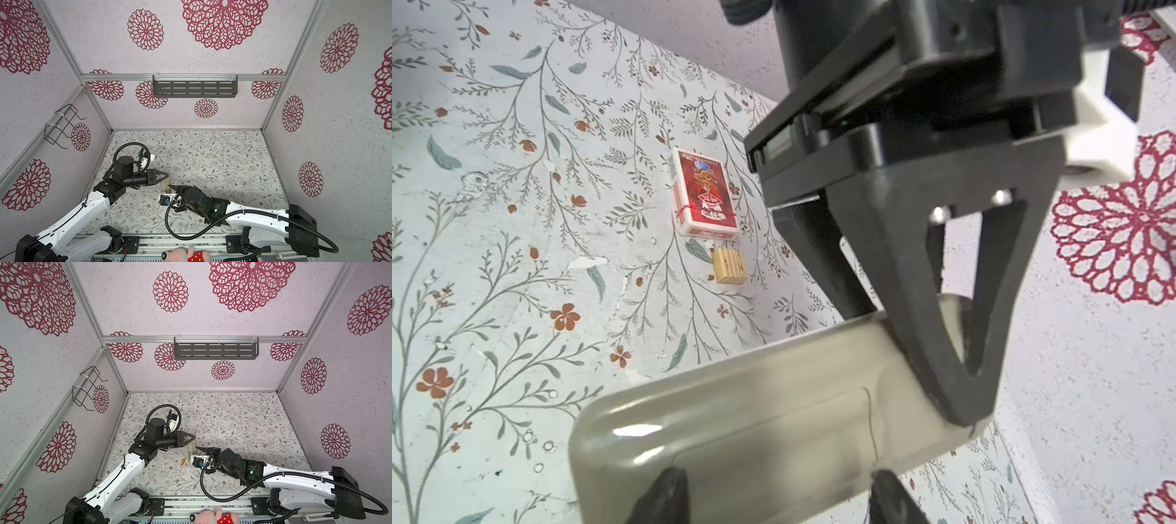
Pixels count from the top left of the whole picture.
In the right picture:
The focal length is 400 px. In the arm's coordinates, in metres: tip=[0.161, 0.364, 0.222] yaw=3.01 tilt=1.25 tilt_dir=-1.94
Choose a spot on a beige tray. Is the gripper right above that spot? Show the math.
Beige tray: at (755, 423)
Going straight down, the gripper lands at: (748, 502)
Offset right in the image ~ -0.004 m
Offset up in the image ~ 0.016 m
Image right, in the arm's axes = (cos(yaw), sin(yaw)) = (cos(3.01), sin(3.01)) = (-0.991, 0.131)
Image up, in the arm's axes = (-sin(yaw), cos(yaw)) = (-0.131, -0.991)
Move = offset right * image right + offset up * image up = -0.004 * (-0.991, 0.131) + 0.016 * (-0.131, -0.991) = (0.002, -0.016) m
Goal = tip + move = (0.161, 0.364) + (0.002, -0.016) = (0.163, 0.348) m
Distance to move = sqrt(0.002**2 + (-0.016)**2) = 0.016 m
Lined up (within 0.02 m)? 0.016 < 0.02, so yes
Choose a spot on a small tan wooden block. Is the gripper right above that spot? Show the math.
Small tan wooden block: at (727, 267)
Going straight down, the gripper lands at: (748, 502)
Offset right in the image ~ 0.080 m, ignoring height (the point only appears left of the landing spot because of the viewpoint)
Offset up in the image ~ 0.227 m
Image right, in the arm's axes = (cos(yaw), sin(yaw)) = (cos(3.01), sin(3.01)) = (-0.991, 0.131)
Image up, in the arm's axes = (-sin(yaw), cos(yaw)) = (-0.131, -0.991)
Move = offset right * image right + offset up * image up = 0.080 * (-0.991, 0.131) + 0.227 * (-0.131, -0.991) = (-0.109, -0.214) m
Goal = tip + move = (0.161, 0.364) + (-0.109, -0.214) = (0.052, 0.150) m
Distance to move = sqrt((-0.109)**2 + (-0.214)**2) = 0.240 m
Lined up (within 0.02 m)? 0.240 >= 0.02, so no
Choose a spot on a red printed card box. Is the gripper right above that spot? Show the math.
Red printed card box: at (703, 195)
Going straight down, the gripper lands at: (748, 502)
Offset right in the image ~ 0.040 m, ignoring height (the point only appears left of the landing spot because of the viewpoint)
Offset up in the image ~ 0.287 m
Image right, in the arm's axes = (cos(yaw), sin(yaw)) = (cos(3.01), sin(3.01)) = (-0.991, 0.131)
Image up, in the arm's axes = (-sin(yaw), cos(yaw)) = (-0.131, -0.991)
Move = offset right * image right + offset up * image up = 0.040 * (-0.991, 0.131) + 0.287 * (-0.131, -0.991) = (-0.077, -0.279) m
Goal = tip + move = (0.161, 0.364) + (-0.077, -0.279) = (0.084, 0.085) m
Distance to move = sqrt((-0.077)**2 + (-0.279)**2) = 0.289 m
Lined up (within 0.02 m)? 0.289 >= 0.02, so no
